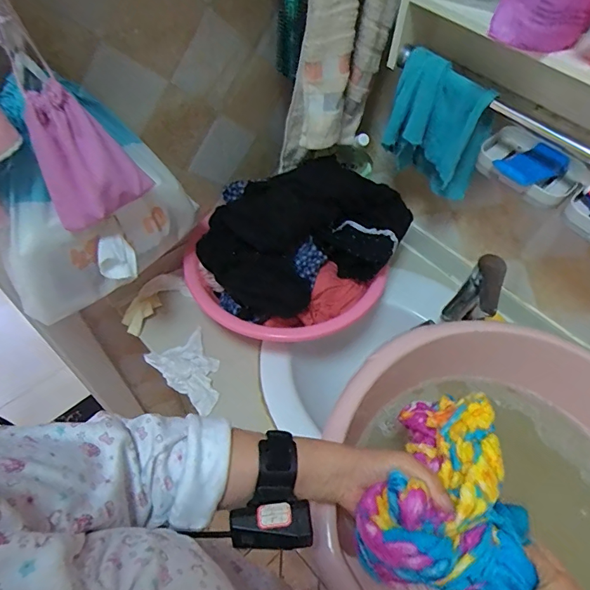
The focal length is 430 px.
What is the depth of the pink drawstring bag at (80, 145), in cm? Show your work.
Endpoints: (23, 90), (108, 218)
Physical size ≈ 16.2 cm
Apparent size = sqrt((108 - 23)^2 + (218 - 90)^2) = 154 px
Depth = focal length * physical size / apparent size = 430 * 16.2 / 154 = 45.2 cm
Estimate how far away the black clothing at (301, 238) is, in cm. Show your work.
Endpoints: (198, 241), (401, 241)
Physical size ≈ 33.0 cm
Apparent size = 401 - 198 = 203 px
Depth = focal length * physical size / apparent size = 430 * 33.0 / 203 = 69.9 cm
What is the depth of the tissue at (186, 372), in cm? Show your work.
Endpoints: (169, 349), (208, 415)
Physical size ≈ 12.8 cm
Apparent size = sqrt((208 - 169)^2 + (415 - 349)^2) = 77 px
Depth = focal length * physical size / apparent size = 430 * 12.8 / 77 = 71.5 cm
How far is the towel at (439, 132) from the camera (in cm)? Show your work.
Endpoints: (447, 60), (402, 167)
Physical size ≈ 17.2 cm
Apparent size = sqrt((447 - 402)^2 + (167 - 60)^2) = 116 px
Depth = focal length * physical size / apparent size = 430 * 17.2 / 116 = 63.8 cm
